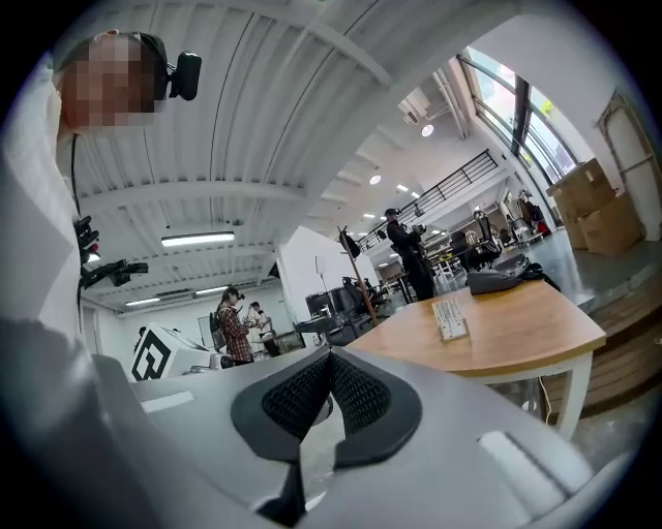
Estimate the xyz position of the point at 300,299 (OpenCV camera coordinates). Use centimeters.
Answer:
(-70.3, 69.6, 344.8)

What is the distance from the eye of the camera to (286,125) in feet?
4.294

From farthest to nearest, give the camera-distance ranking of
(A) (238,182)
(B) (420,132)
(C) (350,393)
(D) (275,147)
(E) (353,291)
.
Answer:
(B) (420,132) → (E) (353,291) → (A) (238,182) → (D) (275,147) → (C) (350,393)

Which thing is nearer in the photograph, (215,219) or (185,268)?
(215,219)

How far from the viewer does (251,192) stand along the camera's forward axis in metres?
1.882

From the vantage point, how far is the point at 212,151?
121.5 cm

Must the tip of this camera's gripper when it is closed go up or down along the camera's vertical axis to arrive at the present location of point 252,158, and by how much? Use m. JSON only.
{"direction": "up", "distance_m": 1.393}

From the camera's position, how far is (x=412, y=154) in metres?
5.256

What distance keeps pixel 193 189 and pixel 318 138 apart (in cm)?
163.7

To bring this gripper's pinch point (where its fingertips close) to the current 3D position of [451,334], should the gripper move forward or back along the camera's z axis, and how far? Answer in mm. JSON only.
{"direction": "forward", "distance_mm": 336}

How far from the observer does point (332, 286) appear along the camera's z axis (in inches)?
169.72

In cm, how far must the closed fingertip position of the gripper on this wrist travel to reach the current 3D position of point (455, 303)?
57.1

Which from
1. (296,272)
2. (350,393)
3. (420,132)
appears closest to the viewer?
(350,393)

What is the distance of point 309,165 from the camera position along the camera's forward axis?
1992mm

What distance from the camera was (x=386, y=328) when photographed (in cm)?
94.7

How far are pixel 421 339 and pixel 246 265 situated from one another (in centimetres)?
482.0

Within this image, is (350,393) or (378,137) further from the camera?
(378,137)

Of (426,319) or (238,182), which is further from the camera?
(238,182)

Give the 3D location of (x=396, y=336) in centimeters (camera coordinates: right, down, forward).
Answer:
(33.1, 34.7, 72.8)

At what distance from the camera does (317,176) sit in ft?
6.851

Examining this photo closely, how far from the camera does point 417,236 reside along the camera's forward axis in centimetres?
200.4

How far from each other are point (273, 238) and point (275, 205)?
1.176 meters

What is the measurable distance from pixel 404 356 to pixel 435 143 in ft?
24.745

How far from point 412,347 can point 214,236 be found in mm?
2814

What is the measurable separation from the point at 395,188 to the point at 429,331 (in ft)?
24.375

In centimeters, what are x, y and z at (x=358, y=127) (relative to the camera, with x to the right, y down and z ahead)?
(30.7, -162.3, 143.0)

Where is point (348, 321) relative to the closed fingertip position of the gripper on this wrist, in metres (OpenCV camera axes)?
(0.233, 0.691, 1.992)
